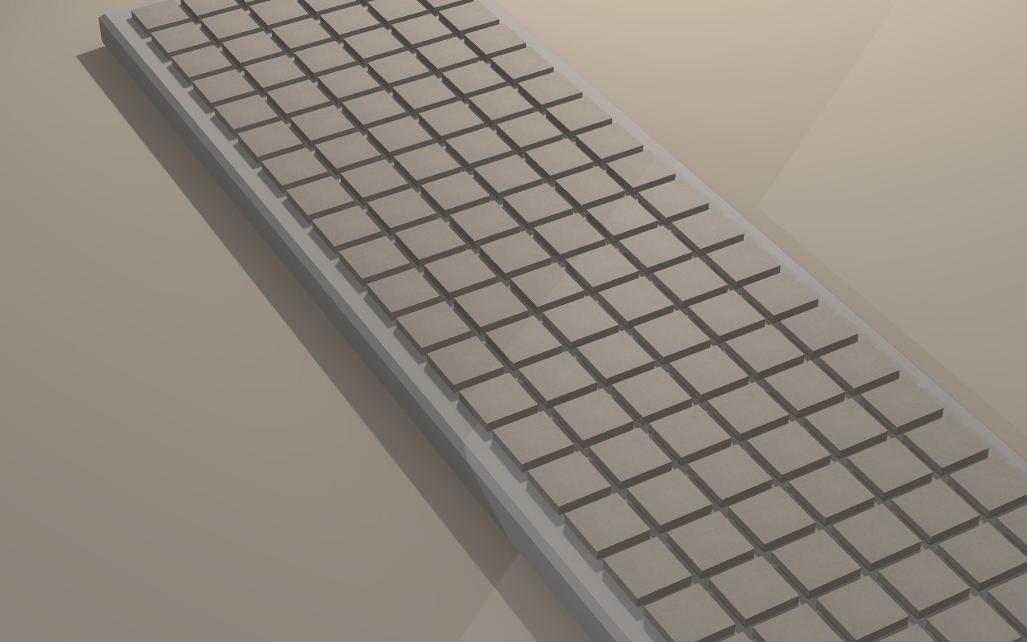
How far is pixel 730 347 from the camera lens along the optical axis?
58.0 cm

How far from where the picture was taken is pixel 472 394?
0.564m

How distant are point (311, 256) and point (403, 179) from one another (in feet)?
0.149

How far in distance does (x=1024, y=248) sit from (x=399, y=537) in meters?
0.231

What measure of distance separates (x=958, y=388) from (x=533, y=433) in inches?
5.12

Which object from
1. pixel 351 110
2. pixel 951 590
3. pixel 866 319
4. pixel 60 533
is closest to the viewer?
pixel 951 590

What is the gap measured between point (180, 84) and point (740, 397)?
24.6 cm

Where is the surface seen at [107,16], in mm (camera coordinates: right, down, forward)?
(-147, -110, 737)

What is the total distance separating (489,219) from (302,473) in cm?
11.1

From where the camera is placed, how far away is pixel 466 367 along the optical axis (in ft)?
1.881

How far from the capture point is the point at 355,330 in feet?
1.960

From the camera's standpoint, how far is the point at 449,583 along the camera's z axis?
20.88 inches

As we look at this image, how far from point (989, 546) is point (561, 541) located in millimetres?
108

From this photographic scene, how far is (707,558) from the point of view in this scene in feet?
1.682

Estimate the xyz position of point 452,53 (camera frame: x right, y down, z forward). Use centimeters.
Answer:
(-2.1, -9.3, 70.9)

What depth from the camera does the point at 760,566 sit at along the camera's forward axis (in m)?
0.511

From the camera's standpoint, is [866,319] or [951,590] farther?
[866,319]

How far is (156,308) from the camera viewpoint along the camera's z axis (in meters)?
0.624

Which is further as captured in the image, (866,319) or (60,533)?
(866,319)

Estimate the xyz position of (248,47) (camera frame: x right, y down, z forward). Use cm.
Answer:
(-9.3, -9.5, 71.3)

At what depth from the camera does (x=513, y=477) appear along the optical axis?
542 millimetres

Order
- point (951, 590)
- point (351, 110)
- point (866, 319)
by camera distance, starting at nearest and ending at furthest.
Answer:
1. point (951, 590)
2. point (866, 319)
3. point (351, 110)
